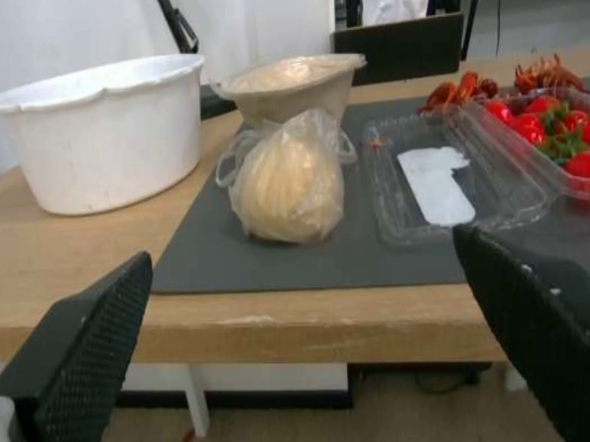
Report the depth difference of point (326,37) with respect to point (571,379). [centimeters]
66.6 centimeters
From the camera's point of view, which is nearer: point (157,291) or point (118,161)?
point (157,291)
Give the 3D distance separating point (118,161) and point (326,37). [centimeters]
52.2 centimeters
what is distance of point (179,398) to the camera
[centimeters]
113.1 centimeters
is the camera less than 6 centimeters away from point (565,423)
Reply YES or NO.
NO
